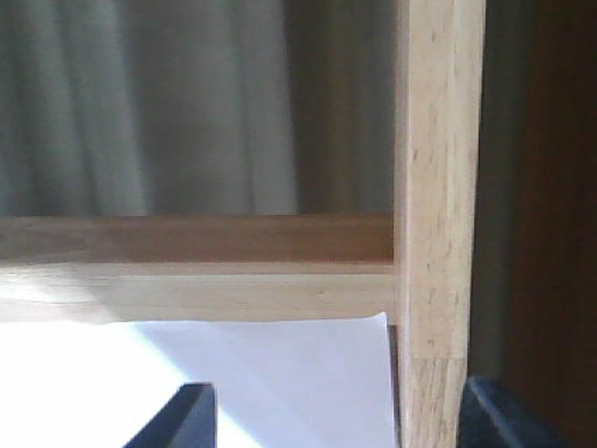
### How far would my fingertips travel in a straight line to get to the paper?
21.2 centimetres.

